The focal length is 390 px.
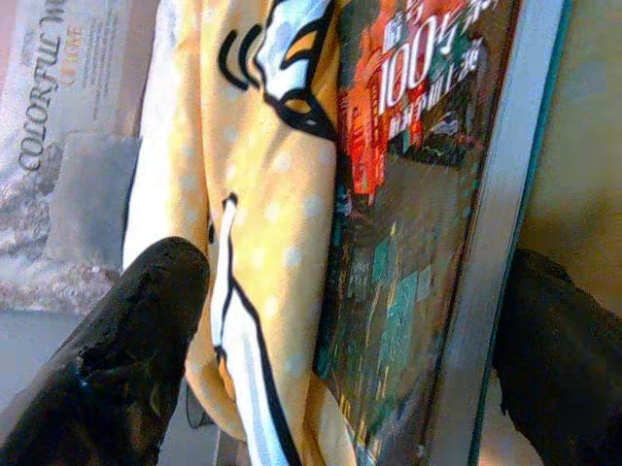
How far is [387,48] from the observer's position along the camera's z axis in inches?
5.01

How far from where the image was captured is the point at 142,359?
0.218 feet

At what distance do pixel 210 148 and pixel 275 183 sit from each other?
8.8cm

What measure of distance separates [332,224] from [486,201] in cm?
10.1

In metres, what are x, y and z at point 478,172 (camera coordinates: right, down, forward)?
(0.033, -0.012, 0.077)

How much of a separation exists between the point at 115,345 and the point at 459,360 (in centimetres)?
6.4

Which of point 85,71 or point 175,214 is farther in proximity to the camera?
point 85,71

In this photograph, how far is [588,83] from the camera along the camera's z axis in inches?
3.54

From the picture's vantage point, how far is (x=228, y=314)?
0.20 meters

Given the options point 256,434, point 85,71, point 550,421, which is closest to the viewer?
point 550,421

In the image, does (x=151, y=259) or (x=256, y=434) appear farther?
(x=256, y=434)

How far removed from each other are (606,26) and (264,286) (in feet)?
0.48

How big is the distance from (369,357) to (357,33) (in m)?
0.12

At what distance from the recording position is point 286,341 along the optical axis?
0.577 ft

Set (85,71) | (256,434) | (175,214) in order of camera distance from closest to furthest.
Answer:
(256,434), (175,214), (85,71)

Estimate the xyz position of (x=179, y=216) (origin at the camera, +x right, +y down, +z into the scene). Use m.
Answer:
(-0.097, -0.011, 0.290)

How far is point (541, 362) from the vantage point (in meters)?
0.07

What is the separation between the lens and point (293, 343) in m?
0.18

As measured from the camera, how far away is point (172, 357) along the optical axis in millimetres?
76

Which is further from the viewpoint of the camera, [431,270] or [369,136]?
[369,136]

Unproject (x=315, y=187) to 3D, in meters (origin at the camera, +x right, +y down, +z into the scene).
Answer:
(0.002, -0.020, 0.178)

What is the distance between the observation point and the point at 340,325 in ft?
0.49

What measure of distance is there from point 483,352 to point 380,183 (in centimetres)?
6.1
